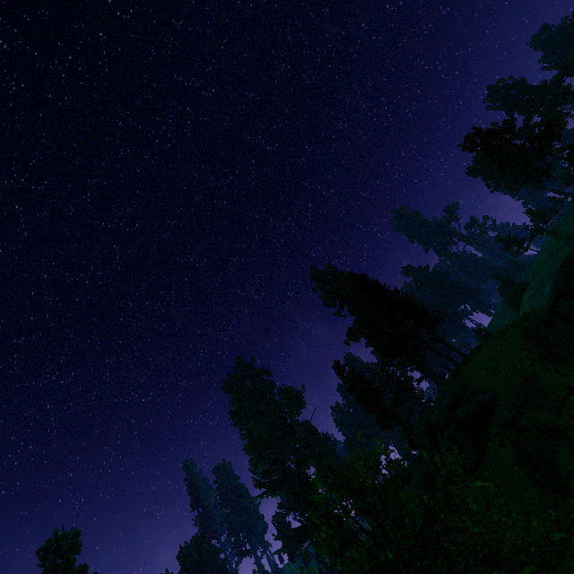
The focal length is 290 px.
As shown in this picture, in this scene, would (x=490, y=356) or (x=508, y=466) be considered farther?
(x=490, y=356)

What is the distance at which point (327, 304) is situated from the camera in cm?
6341

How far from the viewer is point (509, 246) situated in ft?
242

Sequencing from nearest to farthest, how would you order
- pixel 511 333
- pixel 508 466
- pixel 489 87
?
pixel 508 466 → pixel 511 333 → pixel 489 87

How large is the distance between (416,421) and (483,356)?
37.6 feet

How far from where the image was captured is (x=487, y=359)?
924 inches

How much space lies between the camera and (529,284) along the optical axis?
196 ft

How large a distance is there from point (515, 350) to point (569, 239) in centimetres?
5021

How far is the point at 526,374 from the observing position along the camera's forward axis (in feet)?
65.4

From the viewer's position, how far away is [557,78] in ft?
219

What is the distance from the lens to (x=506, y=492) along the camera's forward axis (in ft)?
63.3

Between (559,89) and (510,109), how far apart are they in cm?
1043

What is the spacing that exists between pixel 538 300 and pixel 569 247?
39.8 ft

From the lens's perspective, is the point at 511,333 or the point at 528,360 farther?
the point at 511,333

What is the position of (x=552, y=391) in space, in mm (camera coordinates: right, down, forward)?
(16722, 6570, 18047)

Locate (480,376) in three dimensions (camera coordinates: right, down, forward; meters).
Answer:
(15.69, 7.24, 23.30)

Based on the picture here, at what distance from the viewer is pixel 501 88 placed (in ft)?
246

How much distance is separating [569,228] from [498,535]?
6281 centimetres

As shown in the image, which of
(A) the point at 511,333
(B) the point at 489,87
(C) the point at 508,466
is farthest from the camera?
(B) the point at 489,87

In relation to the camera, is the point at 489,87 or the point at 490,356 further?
the point at 489,87

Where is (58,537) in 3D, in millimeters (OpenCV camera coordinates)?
(-54976, 60376, 69125)

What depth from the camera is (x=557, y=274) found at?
20109mm

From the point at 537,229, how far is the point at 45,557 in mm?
140710
